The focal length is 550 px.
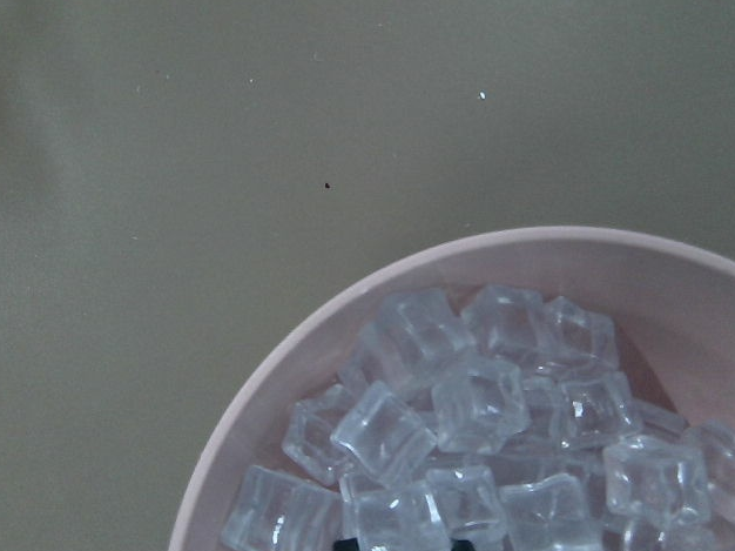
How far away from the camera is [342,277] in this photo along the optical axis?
243 mm

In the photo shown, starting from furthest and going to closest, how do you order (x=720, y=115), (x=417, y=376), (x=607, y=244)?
1. (x=720, y=115)
2. (x=417, y=376)
3. (x=607, y=244)

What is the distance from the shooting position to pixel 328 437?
0.169 m

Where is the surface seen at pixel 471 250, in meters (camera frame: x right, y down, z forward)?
(0.027, -0.006, 0.142)

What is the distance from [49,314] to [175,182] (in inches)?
3.30

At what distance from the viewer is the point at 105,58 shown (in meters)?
0.269

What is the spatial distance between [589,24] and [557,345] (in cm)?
16.3

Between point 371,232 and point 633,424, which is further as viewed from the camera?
point 371,232

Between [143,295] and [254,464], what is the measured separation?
0.395 feet

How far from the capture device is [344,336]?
15.9cm

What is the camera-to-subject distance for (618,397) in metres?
0.174

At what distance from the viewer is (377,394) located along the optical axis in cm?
15.9

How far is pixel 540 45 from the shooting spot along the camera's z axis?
25.2 centimetres

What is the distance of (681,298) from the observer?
153 mm

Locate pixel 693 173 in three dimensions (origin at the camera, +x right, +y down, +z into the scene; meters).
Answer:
(0.141, -0.044, 0.237)

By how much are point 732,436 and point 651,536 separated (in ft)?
0.135

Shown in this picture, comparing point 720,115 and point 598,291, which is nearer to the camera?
point 598,291

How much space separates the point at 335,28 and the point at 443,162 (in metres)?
0.084

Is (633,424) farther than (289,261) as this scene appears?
No

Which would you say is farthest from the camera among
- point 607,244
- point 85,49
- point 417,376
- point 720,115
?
point 85,49

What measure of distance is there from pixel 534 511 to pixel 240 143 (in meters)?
0.195

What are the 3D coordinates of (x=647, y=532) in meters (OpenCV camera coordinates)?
(0.086, 0.079, 0.167)

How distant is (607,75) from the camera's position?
247 mm
